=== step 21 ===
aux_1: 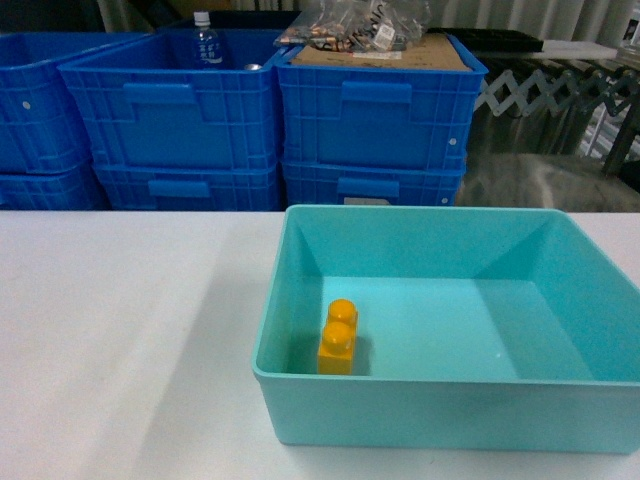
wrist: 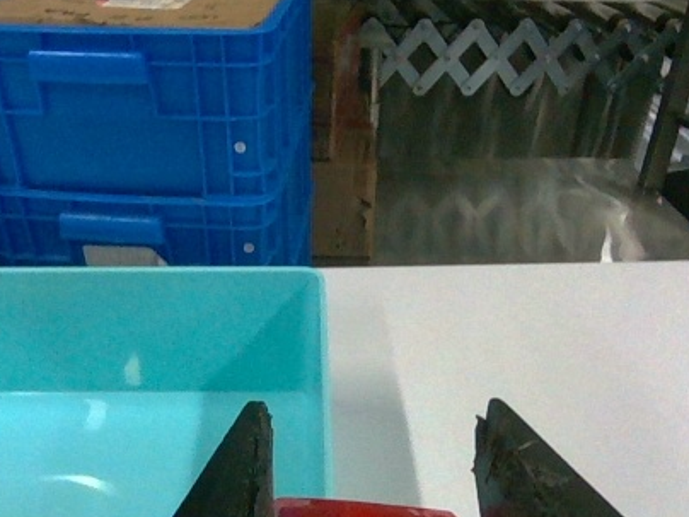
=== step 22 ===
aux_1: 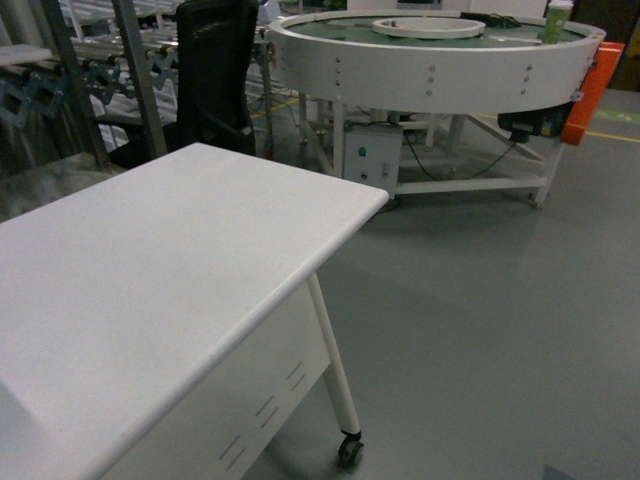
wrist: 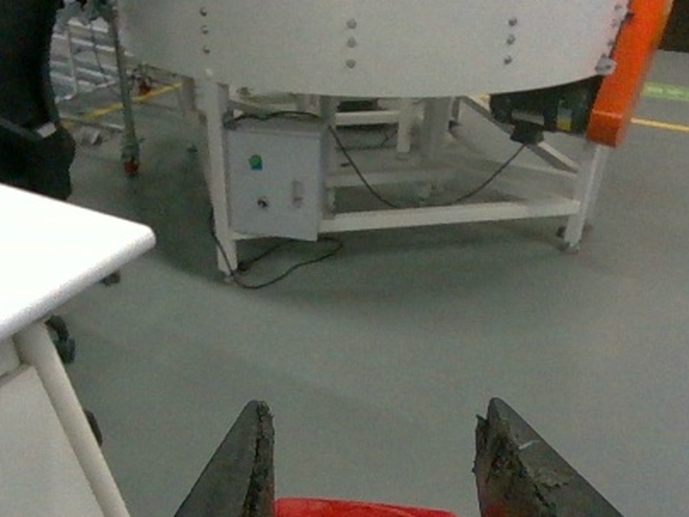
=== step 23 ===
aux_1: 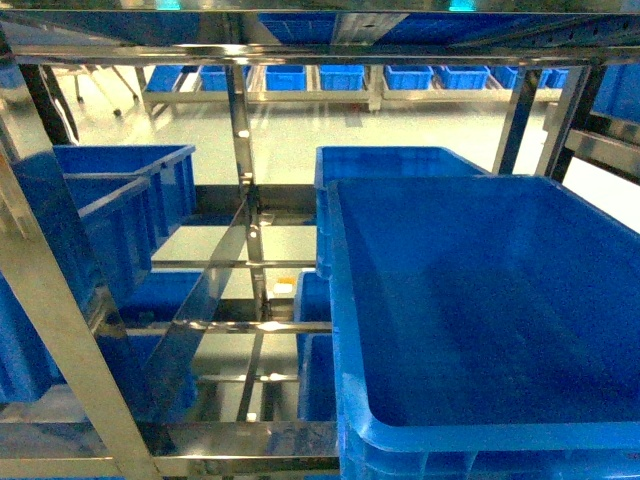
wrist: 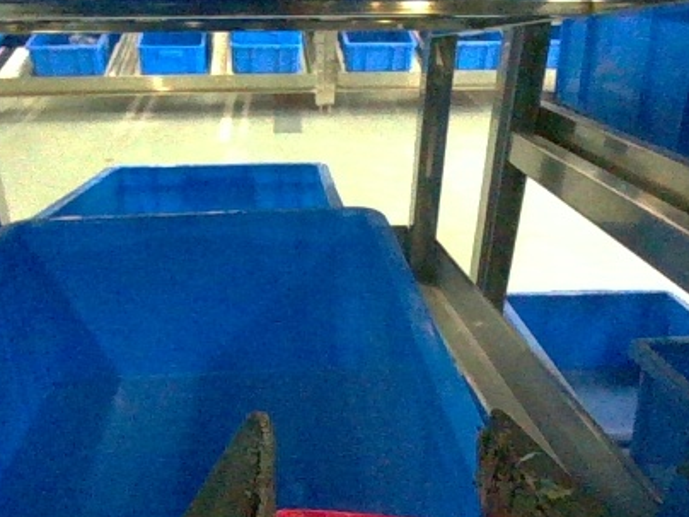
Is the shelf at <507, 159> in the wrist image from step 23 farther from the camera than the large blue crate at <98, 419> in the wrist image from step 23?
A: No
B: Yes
B

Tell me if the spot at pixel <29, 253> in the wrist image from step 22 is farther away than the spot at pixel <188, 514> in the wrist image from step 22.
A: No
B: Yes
B

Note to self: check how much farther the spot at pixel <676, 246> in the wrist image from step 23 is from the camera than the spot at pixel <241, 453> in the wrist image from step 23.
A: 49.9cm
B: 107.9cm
A

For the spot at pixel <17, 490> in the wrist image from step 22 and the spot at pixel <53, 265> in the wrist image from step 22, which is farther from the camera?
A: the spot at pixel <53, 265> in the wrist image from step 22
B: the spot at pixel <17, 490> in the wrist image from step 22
B

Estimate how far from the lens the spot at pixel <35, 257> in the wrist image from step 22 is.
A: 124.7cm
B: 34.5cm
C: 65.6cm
C

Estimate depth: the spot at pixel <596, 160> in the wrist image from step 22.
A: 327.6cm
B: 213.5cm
B

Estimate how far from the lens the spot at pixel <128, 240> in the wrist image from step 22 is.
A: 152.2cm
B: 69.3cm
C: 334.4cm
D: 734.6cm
B

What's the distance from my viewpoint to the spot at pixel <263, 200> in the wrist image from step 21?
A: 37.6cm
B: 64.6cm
B

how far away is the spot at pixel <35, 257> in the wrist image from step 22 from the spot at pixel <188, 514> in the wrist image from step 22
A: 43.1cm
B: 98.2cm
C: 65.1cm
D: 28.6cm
C

